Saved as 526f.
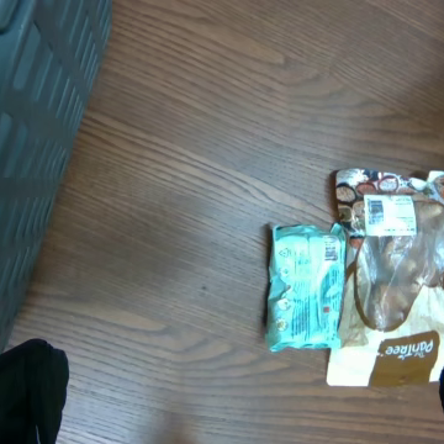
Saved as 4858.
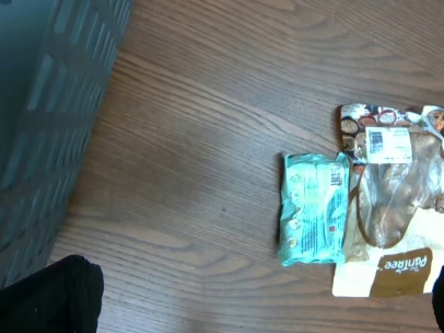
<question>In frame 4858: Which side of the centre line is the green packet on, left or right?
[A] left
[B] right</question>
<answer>[B] right</answer>
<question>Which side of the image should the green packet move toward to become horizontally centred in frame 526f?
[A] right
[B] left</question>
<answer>[B] left</answer>
